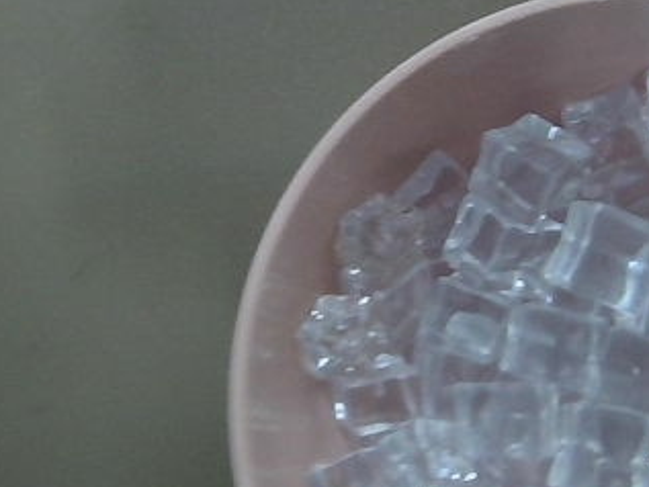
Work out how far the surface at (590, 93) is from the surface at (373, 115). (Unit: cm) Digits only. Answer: 7.5
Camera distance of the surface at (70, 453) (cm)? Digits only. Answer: 32.9
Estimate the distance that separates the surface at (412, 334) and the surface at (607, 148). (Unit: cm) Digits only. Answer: 7.6
